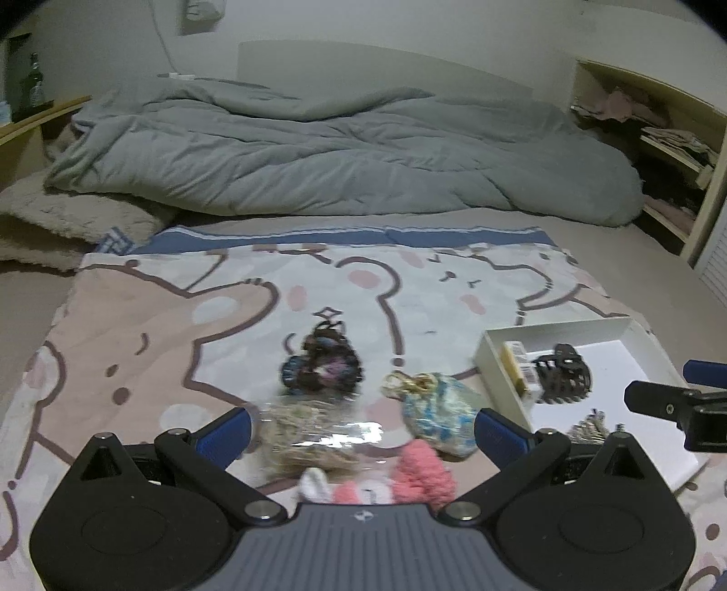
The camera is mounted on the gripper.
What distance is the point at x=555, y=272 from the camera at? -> 58.1 centimeters
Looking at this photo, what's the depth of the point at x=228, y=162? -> 58.2 centimeters
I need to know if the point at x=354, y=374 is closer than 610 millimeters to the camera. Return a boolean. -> true
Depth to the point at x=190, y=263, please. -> 47.7 centimeters
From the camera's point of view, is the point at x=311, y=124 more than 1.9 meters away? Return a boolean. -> false
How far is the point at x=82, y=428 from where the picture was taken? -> 27.0 centimeters
